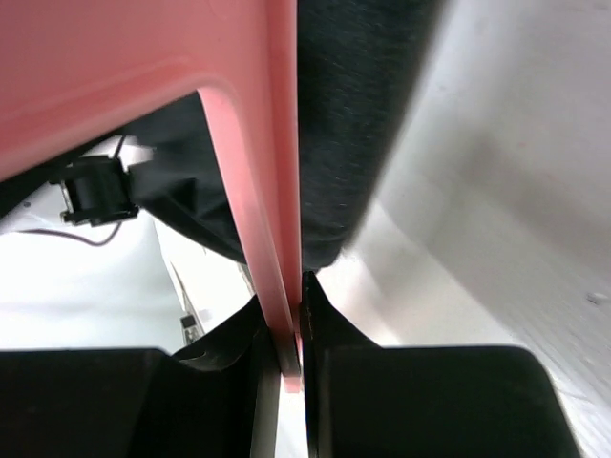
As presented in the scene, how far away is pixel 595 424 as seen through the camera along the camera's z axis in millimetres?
102

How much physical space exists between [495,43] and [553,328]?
0.08 meters

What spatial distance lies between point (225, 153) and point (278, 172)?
24mm

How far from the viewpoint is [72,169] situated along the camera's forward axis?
45.9 cm

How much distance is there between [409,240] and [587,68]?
0.08 meters

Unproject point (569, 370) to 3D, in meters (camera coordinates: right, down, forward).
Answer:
(0.073, 0.039, 0.104)

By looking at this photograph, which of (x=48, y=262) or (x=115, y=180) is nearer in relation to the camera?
(x=115, y=180)

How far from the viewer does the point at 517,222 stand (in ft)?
0.34

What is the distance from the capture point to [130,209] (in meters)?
0.51

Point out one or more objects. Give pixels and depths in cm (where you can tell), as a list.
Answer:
- hanger (143, 76)
- trousers (353, 114): 14.4 cm

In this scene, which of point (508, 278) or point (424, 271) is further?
point (424, 271)

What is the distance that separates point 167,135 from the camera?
0.541 ft

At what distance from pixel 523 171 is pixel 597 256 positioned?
0.03 metres

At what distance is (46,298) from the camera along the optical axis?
0.99m

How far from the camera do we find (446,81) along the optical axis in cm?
11.2

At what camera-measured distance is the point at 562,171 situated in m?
0.09

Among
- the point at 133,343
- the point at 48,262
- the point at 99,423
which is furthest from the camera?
the point at 133,343

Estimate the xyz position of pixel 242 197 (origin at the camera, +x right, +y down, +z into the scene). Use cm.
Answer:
(-1.3, -0.7, 7.5)
